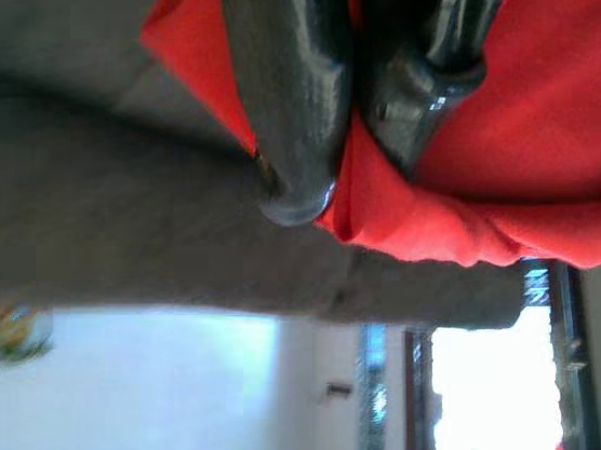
Estimate the camera's range to point [326, 159]. Give it in inches.
Answer: 2.5 inches
So how far away from us is point [350, 204] in this picture in inches?
Answer: 2.7 inches
Looking at this photo, would you say point [50, 230] is nearer to the camera than point [387, 133]?
Answer: no
From the camera, how far is point [577, 139] in inches?
Answer: 3.8 inches
Need depth of point [539, 119] from the camera. Give it in inches.
Answer: 3.7 inches
